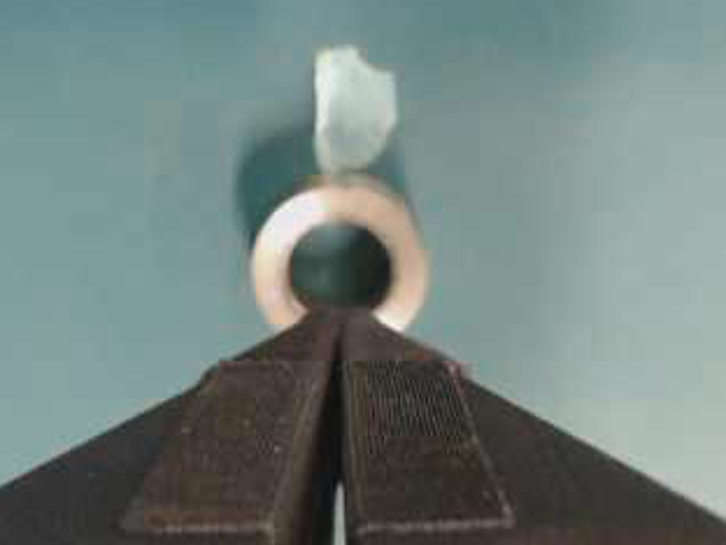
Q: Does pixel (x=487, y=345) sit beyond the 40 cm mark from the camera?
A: No
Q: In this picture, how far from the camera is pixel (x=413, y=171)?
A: 21.8 cm
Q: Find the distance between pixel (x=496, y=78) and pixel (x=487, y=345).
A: 4.1 cm
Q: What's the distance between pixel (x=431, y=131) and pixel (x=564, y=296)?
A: 3.3 cm
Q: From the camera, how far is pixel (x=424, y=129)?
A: 21.7 cm
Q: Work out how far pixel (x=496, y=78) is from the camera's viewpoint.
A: 21.5 cm
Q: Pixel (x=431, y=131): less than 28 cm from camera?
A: Yes
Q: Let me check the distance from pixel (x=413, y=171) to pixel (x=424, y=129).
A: 0.6 cm
